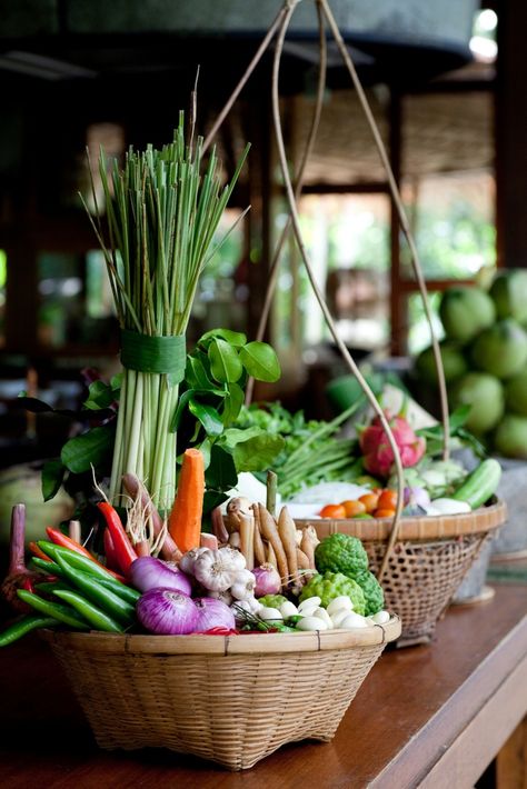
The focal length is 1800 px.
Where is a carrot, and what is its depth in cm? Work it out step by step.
Pixel: (188, 502)
Endpoints: (184, 552), (195, 449)
Size in pixels = √((195 - 184)² + (552 - 449)²) = 104 px
Actual size ≈ 11.3 cm
Depth = focal length × actual size / size in pixels = 1800 × 11.3 / 104 = 195.6 cm
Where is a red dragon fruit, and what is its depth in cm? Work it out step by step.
Pixel: (384, 449)
Endpoints: (363, 452), (423, 438)
Size in pixels = √((423 - 363)² + (452 - 438)²) = 62 px
Actual size ≈ 8.8 cm
Depth = focal length × actual size / size in pixels = 1800 × 8.8 / 62 = 255.5 cm
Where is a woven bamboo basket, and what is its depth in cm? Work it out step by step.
Pixel: (219, 687)
Endpoints: (76, 693), (363, 680)
Size in pixels = √((363 - 76)² + (693 - 680)²) = 287 px
Actual size ≈ 28.8 cm
Depth = focal length × actual size / size in pixels = 1800 × 28.8 / 287 = 180.6 cm
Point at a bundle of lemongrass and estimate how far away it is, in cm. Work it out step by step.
Pixel: (157, 292)
Endpoints: (157, 506), (180, 116)
Size in pixels = √((180 - 157)² + (506 - 116)²) = 391 px
Actual size ≈ 43.1 cm
Depth = focal length × actual size / size in pixels = 1800 × 43.1 / 391 = 198.4 cm
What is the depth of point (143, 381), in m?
2.02
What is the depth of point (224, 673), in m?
1.77
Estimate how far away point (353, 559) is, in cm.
200.1
